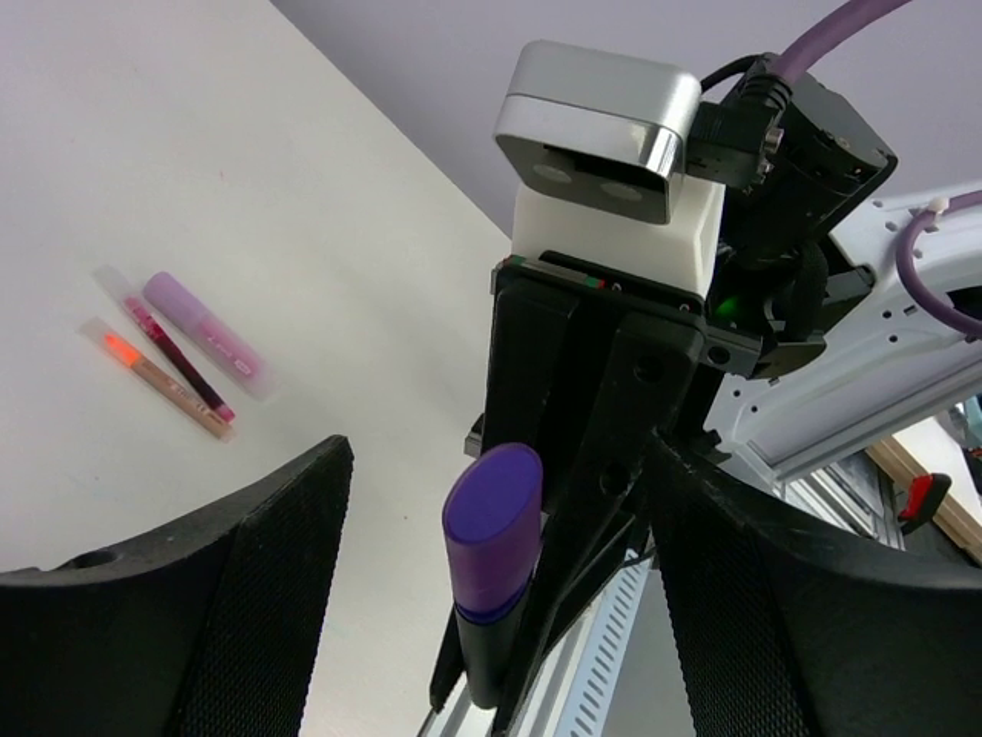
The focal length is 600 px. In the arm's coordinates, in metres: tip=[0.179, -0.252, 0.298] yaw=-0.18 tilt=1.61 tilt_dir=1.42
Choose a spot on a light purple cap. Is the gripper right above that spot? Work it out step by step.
Light purple cap: pixel (493, 510)
Going straight down, the gripper lands at: (206, 700)
Gap right in the image ≈ -0.011 m (measured parallel to the ground, though from here the point appears right of the landing spot)
Gap up in the image ≈ -0.029 m (measured parallel to the ground, though from here the point appears above the landing spot)
Image right, in the arm's axes = (cos(yaw), sin(yaw)) = (cos(-0.18), sin(-0.18)) = (0.984, -0.179)
Image up, in the arm's axes = (-sin(yaw), cos(yaw)) = (0.179, 0.984)
Move = gap right × image right + gap up × image up = -0.011 × (0.984, -0.179) + (-0.029) × (0.179, 0.984) = (-0.016, -0.027) m
Goal = tip + move = (0.179, -0.252) + (-0.016, -0.027) = (0.163, -0.279) m
Length of the move = √((-0.016)² + (-0.027)²) = 0.031 m
Lined up (within 0.02 m)? 0.031 ≥ 0.02, so no
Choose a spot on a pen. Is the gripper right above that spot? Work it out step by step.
Pen: pixel (114, 283)
Going straight down, the gripper lands at: (206, 700)
Gap right in the image ≈ -0.145 m
Gap up in the image ≈ 0.247 m
Image right, in the arm's axes = (cos(yaw), sin(yaw)) = (cos(-0.18), sin(-0.18)) = (0.984, -0.179)
Image up, in the arm's axes = (-sin(yaw), cos(yaw)) = (0.179, 0.984)
Move = gap right × image right + gap up × image up = -0.145 × (0.984, -0.179) + 0.247 × (0.179, 0.984) = (-0.098, 0.269) m
Goal = tip + move = (0.179, -0.252) + (-0.098, 0.269) = (0.081, 0.017) m
Length of the move = √((-0.098)² + 0.269²) = 0.286 m
Lined up (within 0.02 m)? 0.286 ≥ 0.02, so no
